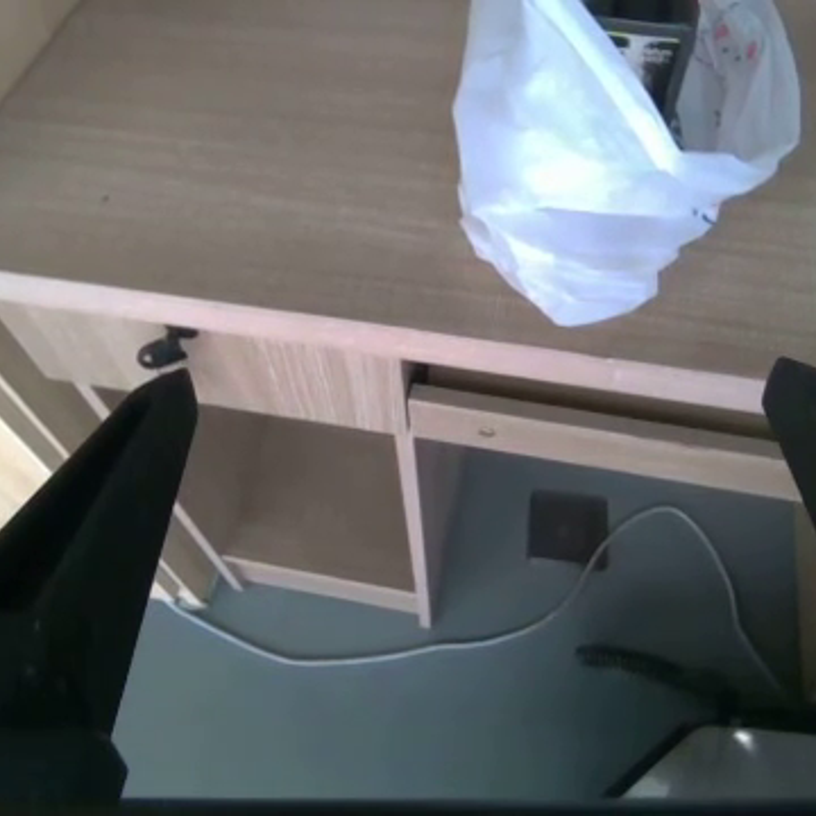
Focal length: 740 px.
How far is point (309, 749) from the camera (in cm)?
97.7
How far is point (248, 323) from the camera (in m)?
0.44
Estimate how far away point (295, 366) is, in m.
0.50
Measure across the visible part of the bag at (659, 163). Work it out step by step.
Physical size ≈ 16.6 cm
Edge pixels: (461, 163), (778, 163)
Size in the image = 778 - 461 = 317 px
